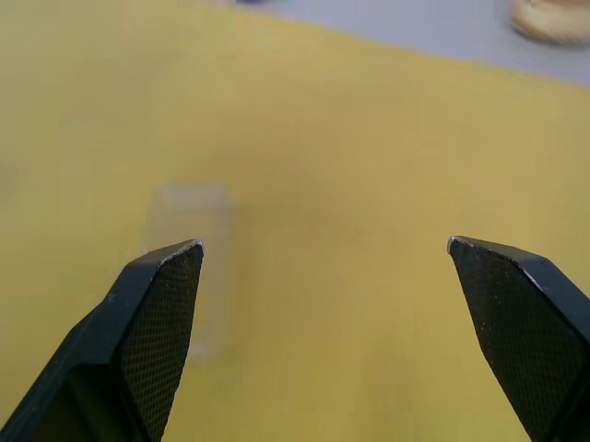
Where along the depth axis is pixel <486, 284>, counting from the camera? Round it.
8 centimetres

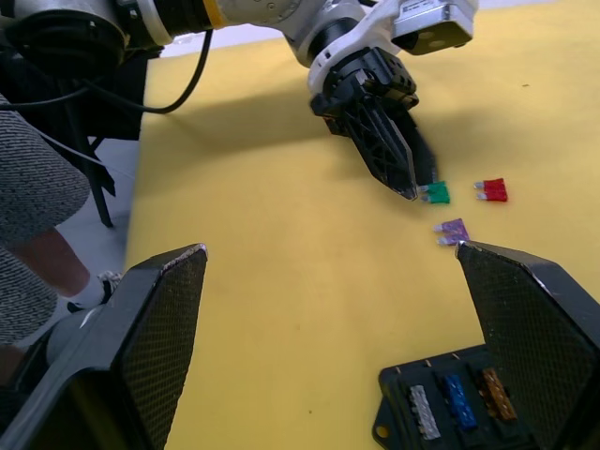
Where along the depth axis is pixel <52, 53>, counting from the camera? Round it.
24 centimetres

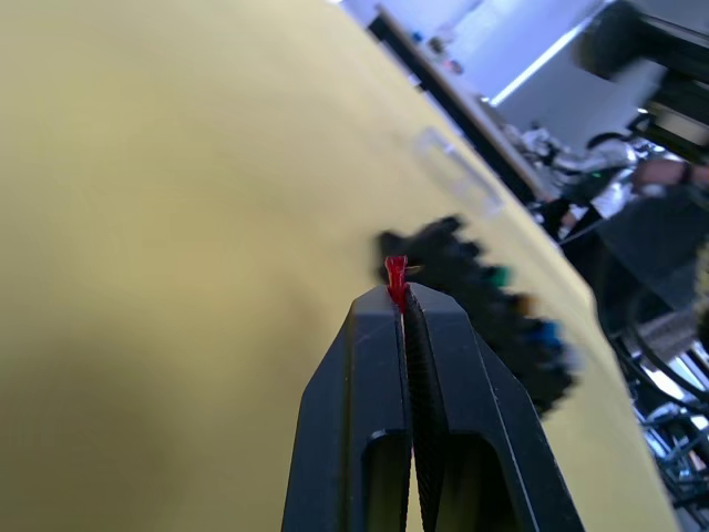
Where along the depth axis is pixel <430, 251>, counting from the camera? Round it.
20 centimetres

